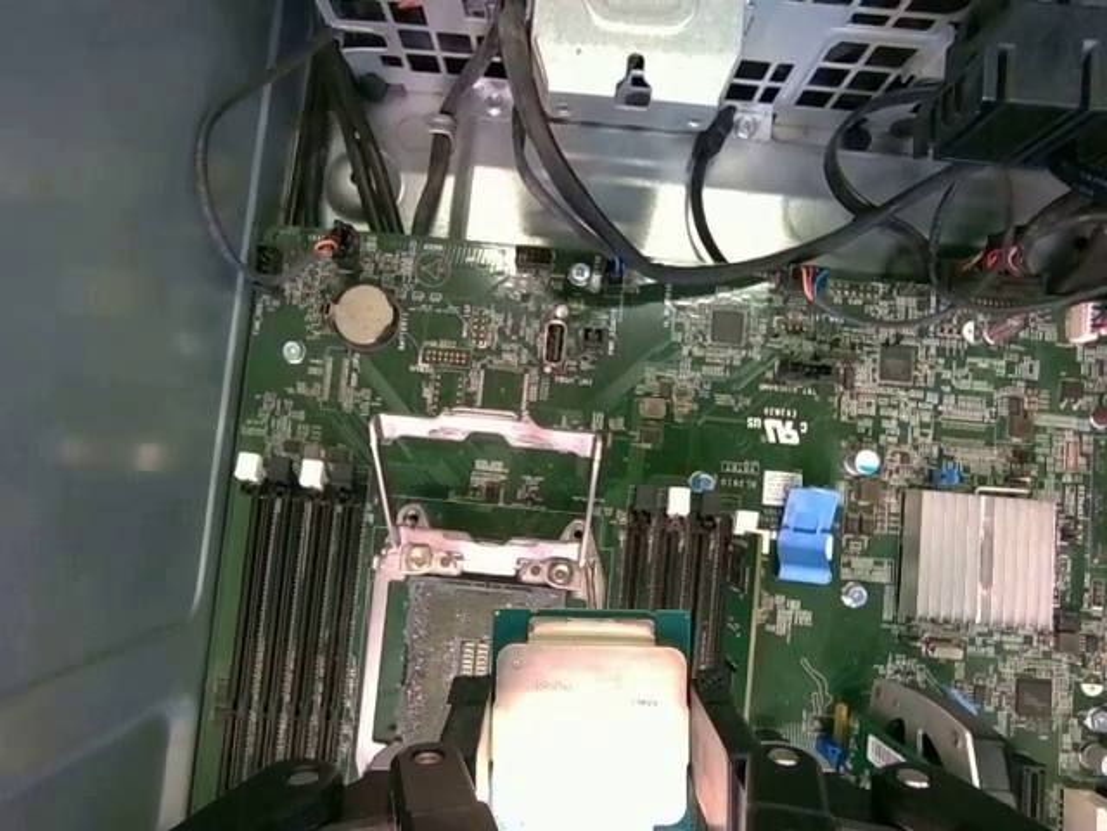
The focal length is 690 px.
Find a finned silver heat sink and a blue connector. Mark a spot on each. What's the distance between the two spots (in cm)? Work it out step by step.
Finned silver heat sink: pixel (976, 553), depth ≈ 21.6 cm
Blue connector: pixel (808, 528), depth ≈ 22.5 cm
Gap across the image ≈ 5.1 cm
Depth gap = 22.5 - 21.6 = 0.9 cm
Straight-line distance = √(gap across the image² + depth gap²) = √(5.1² + 0.9²) = 5.2 cm
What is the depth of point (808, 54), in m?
0.216
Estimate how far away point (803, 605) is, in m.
0.226
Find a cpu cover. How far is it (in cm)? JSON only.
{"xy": [488, 425], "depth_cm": 22.8}
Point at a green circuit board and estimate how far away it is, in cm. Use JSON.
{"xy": [519, 347], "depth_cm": 23.3}
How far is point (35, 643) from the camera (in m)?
0.151
